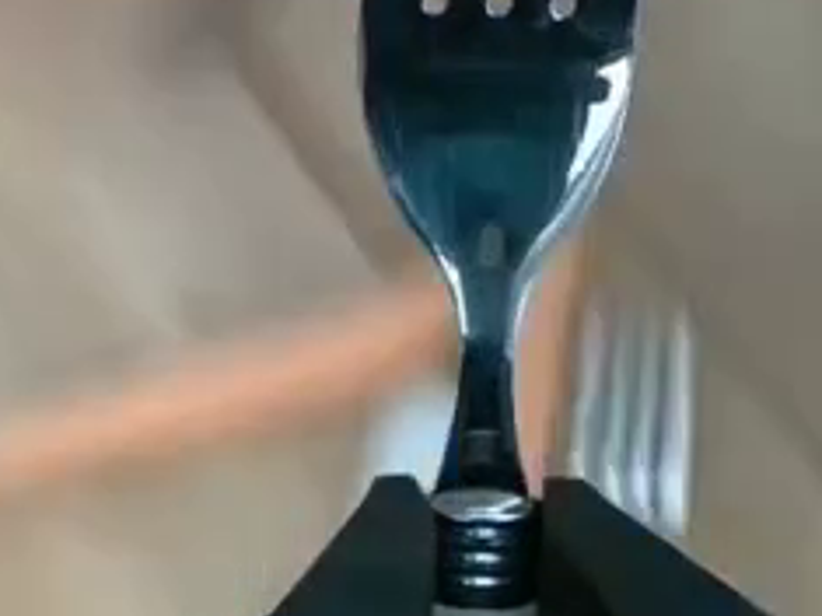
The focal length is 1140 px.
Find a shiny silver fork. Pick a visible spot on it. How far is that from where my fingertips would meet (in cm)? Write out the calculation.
Where the fingertips would meet: at (508, 539), depth ≈ 10.9 cm
Shiny silver fork: at (498, 85), depth ≈ 9.8 cm
Forward = object depth - fingertip depth = 9.8 - 10.9 = -1.1 cm
Right of the fingertips ≈ -0.2 cm
Down from the fingertips ≈ -4.1 cm
Total distance = √(forward² + right² + down²) = √((-1.1)² + (-0.2)² + (-4.1)²) = 4.2 cm
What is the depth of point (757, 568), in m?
0.213
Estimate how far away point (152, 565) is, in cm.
22.9
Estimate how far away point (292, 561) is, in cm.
22.5
